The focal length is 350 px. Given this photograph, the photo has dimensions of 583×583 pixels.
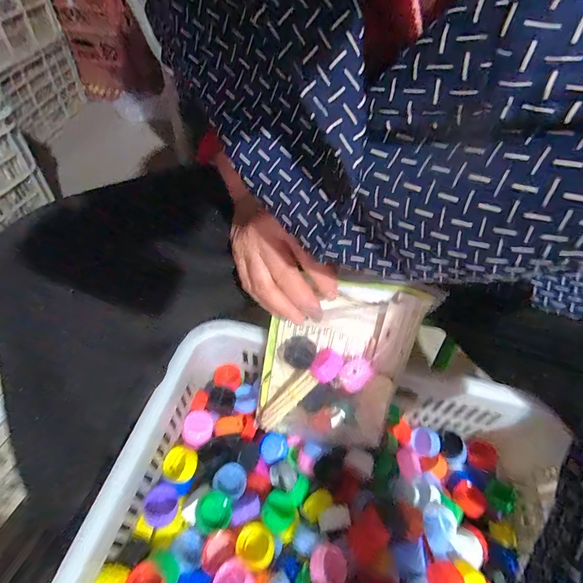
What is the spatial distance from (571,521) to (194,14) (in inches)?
12.86

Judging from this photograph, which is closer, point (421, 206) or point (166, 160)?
point (421, 206)

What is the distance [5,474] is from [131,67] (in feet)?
4.53

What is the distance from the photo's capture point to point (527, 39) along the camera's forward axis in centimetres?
11.3

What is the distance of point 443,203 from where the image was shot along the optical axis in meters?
0.16

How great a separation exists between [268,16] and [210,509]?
1.250 ft

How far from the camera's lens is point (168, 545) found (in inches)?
12.90

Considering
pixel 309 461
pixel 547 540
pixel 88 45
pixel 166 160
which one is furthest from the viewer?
pixel 88 45

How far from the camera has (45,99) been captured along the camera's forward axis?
1.13m

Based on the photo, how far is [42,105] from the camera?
1122 mm

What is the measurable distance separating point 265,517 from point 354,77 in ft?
1.22

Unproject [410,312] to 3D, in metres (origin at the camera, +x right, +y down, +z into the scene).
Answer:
(0.107, 0.019, 0.316)

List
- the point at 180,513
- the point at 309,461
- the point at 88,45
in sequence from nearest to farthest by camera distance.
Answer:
the point at 180,513
the point at 309,461
the point at 88,45

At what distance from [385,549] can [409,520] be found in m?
0.04

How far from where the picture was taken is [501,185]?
13.8 centimetres

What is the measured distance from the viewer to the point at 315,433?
38.8 centimetres

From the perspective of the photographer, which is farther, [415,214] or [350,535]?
[350,535]

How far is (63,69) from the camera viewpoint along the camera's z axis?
1.18 metres

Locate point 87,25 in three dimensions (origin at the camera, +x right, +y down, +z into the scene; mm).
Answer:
(-677, -884, 1170)

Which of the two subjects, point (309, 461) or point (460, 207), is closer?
point (460, 207)

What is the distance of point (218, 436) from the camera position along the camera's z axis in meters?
0.40

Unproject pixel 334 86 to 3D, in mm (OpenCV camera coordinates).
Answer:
(19, -92, 158)

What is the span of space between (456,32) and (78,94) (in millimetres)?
1512
